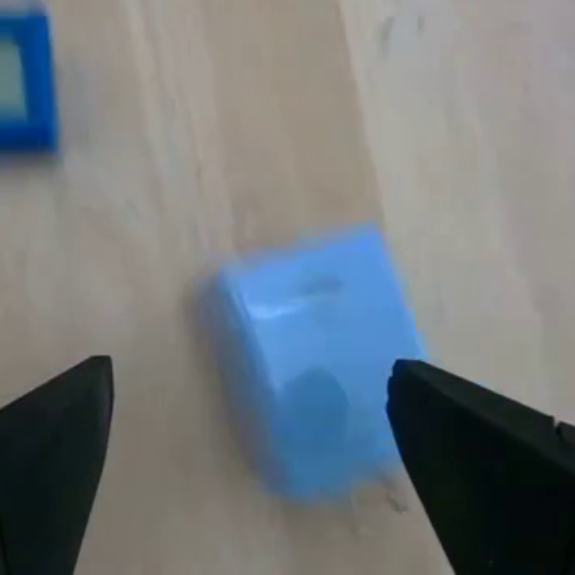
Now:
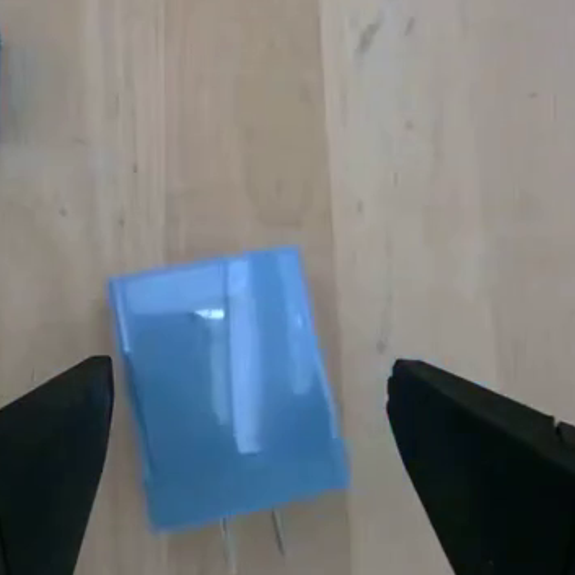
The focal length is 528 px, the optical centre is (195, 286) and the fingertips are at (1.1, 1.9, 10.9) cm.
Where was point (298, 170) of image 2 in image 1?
[342, 162]
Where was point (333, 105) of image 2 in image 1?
[364, 98]
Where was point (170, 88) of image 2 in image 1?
[218, 91]
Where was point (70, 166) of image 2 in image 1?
[138, 170]
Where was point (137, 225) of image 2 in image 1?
[208, 222]
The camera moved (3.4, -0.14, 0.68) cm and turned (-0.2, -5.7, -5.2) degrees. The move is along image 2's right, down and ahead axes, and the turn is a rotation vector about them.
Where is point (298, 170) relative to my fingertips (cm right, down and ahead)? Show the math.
Same point in image 1: (342, 162)
Lens distortion: small
Without the rotation = (342, 162) rotated by (0.2, 5.7, 5.2) degrees = (412, 172)
Disparity in x = 412 − 298 = 114 px
Pixels from centre = 412 − 195 = 217 px
Depth = (focal length × move right − pixels from centre × move ahead) ÷ disparity = (528 × 3.4 − 217 × 0.68) ÷ 114 = (1795.2 − 147.56) ÷ 114 = 1647.64 ÷ 114 = 14.5 cm
Right of the camera = (x − centre x) × depth ÷ focal length = (298 − 195) × 14.5 ÷ 528 = 2.8 cm
Down from the camera = (y − centre y) × depth ÷ focal length = (170 − 286) × 14.5 ÷ 528 = -3.2 cm
Offset = (right, down, depth) − fingertips = (2.8, -3.2, 14.5) − (1.1, 1.9, 10.9) = (1.7, -5.1, 3.6) cm
Between the fingers? no
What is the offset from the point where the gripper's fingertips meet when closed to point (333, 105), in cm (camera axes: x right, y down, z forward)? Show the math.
Same point in image 1: (364, 98)
Lens distortion: small
Without the rotation = (364, 98) rotated by (0.2, 5.7, 5.2) degrees = (442, 108)
Disparity in x = 442 − 333 = 109 px
Pixels from centre = 442 − 195 = 247 px
Depth = (focal length × move right − pixels from centre × move ahead) ÷ disparity = (528 × 3.4 − 247 × 0.68) ÷ 109 = (1795.2 − 167.96) ÷ 109 = 1627.24 ÷ 109 = 14.9 cm
Right of the camera = (x − centre x) × depth ÷ focal length = (333 − 195) × 14.9 ÷ 528 = 3.9 cm
Down from the camera = (y − centre y) × depth ÷ focal length = (105 − 286) × 14.9 ÷ 528 = -5.1 cm
Offset = (right, down, depth) − fingertips = (3.9, -5.1, 14.9) − (1.1, 1.9, 10.9) = (2.8, -7.0, 4.0) cm
Between the fingers? no
